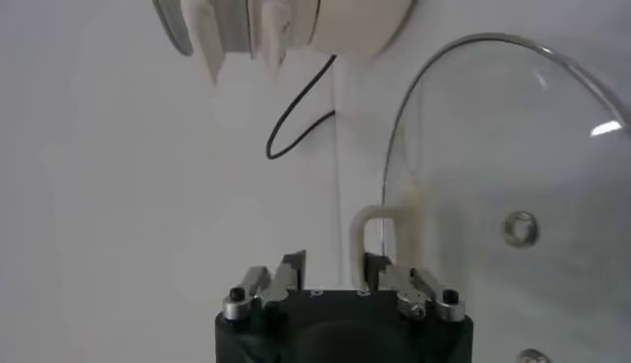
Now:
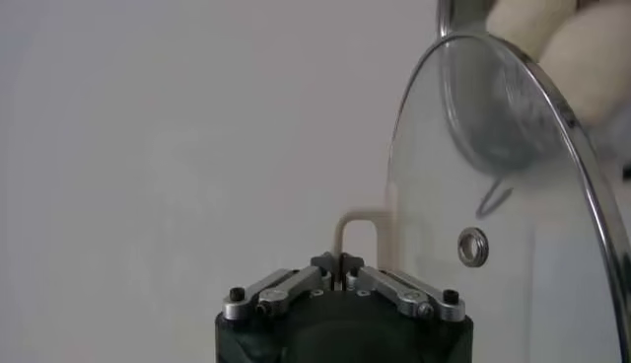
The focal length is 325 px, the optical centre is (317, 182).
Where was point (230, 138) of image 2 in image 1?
[30, 98]
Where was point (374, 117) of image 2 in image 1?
[179, 81]
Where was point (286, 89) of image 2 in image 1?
[92, 54]
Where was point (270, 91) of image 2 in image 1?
[76, 55]
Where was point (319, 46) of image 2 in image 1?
[126, 19]
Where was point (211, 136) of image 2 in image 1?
[7, 96]
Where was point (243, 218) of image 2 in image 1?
[41, 177]
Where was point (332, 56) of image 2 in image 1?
[139, 28]
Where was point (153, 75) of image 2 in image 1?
out of view
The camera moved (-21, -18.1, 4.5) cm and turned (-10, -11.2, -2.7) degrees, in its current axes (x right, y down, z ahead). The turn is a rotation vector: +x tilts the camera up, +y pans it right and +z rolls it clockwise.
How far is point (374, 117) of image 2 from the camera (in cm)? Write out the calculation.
Match in image 1: (179, 81)
Lens distortion: small
Corrected for the turn = (179, 81) rotated by (10, 11.2, 2.7) degrees = (248, 18)
Disparity in x = 248 - 374 = -126 px
Pixels from centre = 248 - 317 = -69 px
Depth = (focal length × move right - pixels from centre × move ahead) / disparity = (325 × (-21) - (-69) × 4.5) / (-126) = (-6825 - (-310.5)) / (-126) = -6514.5 / (-126) = 51.7 cm
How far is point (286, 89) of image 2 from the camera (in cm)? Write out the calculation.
Match in image 1: (92, 54)
Lens distortion: small
Corrected for the turn = (92, 54) rotated by (10, 11.2, 2.7) degrees = (168, -8)
Disparity in x = 168 - 286 = -118 px
Pixels from centre = 168 - 317 = -149 px
Depth = (focal length × move right - pixels from centre × move ahead) / disparity = (325 × (-21) - (-149) × 4.5) / (-118) = (-6825 - (-670.5)) / (-118) = -6154.5 / (-118) = 52.2 cm
